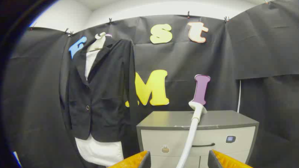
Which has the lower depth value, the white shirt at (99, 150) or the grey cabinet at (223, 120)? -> The grey cabinet
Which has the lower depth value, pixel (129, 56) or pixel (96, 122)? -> Pixel (96, 122)
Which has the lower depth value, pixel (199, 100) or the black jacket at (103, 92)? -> The black jacket at (103, 92)
